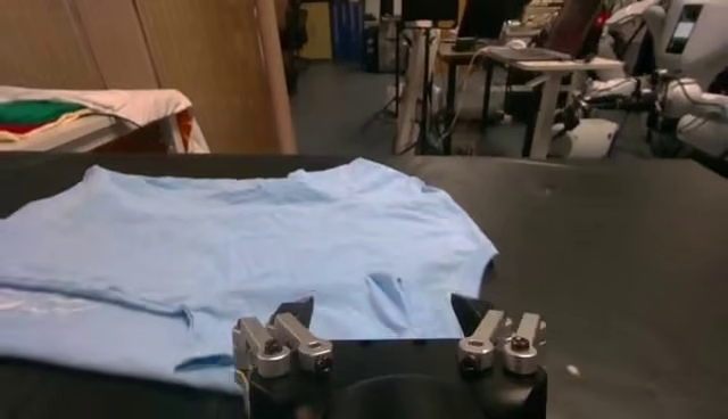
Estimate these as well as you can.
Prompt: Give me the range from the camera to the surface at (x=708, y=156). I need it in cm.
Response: About 153.4 cm

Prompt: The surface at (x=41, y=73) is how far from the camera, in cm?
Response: About 185.7 cm

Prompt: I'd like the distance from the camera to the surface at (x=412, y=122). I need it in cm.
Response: About 250.5 cm

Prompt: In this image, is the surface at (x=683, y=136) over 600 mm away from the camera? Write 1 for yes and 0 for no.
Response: 1

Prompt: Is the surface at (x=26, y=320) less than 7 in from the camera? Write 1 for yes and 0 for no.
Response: 0

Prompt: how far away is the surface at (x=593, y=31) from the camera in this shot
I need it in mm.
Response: About 1355 mm

